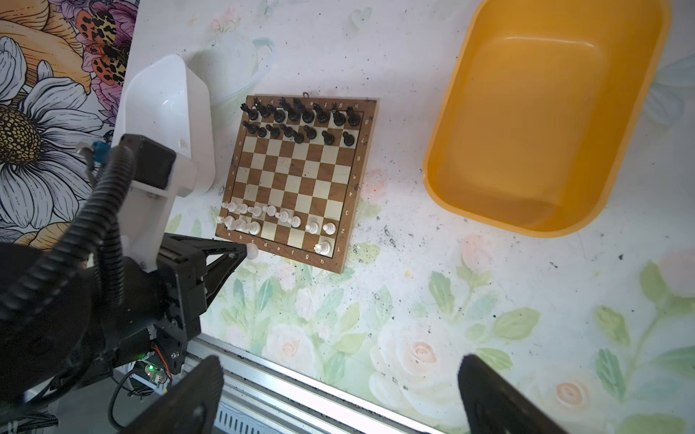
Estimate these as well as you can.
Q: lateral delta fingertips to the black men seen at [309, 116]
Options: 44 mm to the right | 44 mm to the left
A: 44 mm to the left
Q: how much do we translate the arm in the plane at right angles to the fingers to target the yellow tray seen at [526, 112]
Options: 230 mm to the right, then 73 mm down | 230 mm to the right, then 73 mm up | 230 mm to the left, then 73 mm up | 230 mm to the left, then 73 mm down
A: 230 mm to the right, then 73 mm up
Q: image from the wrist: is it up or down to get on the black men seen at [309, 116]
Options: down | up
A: up
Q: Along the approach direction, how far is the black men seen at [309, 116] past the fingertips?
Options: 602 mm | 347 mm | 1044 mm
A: 347 mm
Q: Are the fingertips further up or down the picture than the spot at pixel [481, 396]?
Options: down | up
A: up
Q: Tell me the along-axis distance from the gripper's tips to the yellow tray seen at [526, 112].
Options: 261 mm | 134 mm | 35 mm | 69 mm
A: 261 mm
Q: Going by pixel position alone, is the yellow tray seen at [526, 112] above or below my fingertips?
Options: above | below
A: above
